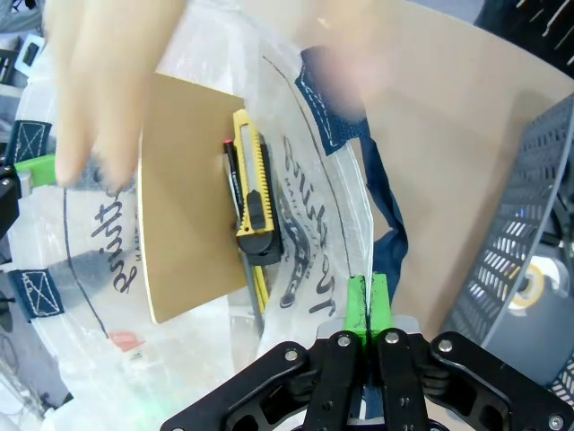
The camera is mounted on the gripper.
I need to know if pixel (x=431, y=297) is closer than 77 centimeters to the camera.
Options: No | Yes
Yes
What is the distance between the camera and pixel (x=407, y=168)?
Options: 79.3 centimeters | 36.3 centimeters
36.3 centimeters
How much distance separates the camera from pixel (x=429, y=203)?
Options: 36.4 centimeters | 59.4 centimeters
36.4 centimeters
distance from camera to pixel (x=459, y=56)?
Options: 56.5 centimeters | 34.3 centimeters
34.3 centimeters
